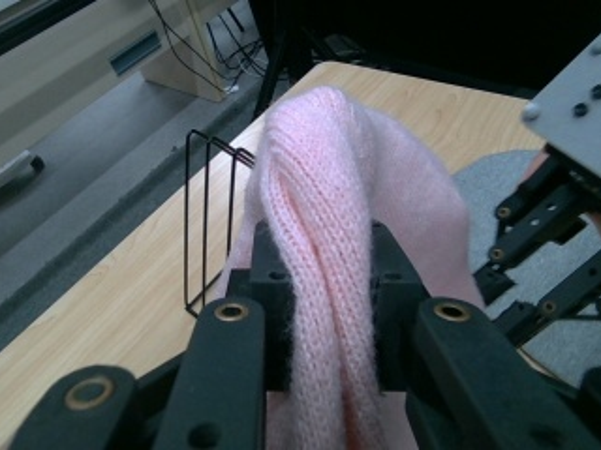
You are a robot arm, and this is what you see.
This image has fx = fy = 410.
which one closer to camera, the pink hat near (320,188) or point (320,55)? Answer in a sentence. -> That would be the pink hat near (320,188).
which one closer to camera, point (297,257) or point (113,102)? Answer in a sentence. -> That would be point (297,257).
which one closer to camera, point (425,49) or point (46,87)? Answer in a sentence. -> That would be point (46,87).
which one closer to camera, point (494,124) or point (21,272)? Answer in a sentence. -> That would be point (494,124).
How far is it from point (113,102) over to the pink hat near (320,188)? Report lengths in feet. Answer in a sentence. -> They're about 7.0 feet apart.
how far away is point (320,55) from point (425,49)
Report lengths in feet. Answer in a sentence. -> They're about 1.3 feet apart.
